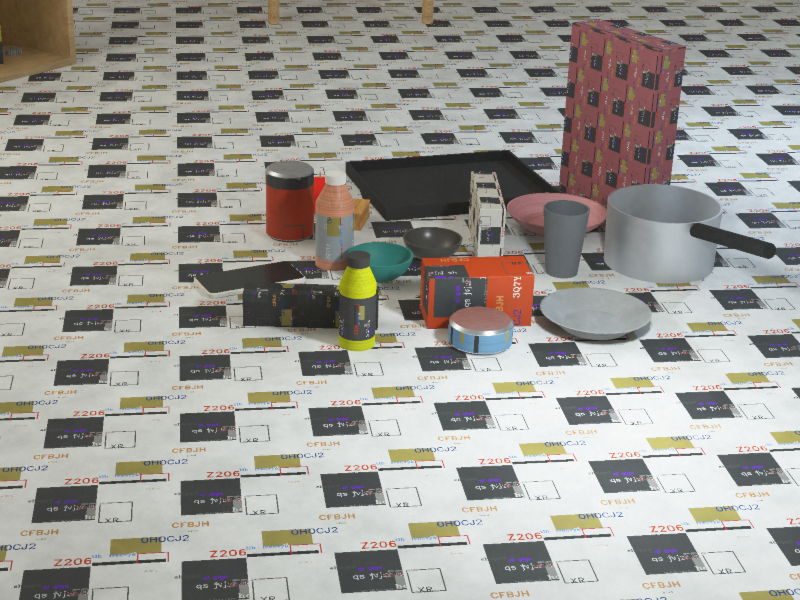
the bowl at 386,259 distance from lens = 211 centimetres
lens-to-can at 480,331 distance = 184 centimetres
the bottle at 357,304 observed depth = 183 centimetres
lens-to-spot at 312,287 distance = 192 centimetres
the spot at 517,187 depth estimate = 245 centimetres
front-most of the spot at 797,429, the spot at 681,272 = the spot at 797,429
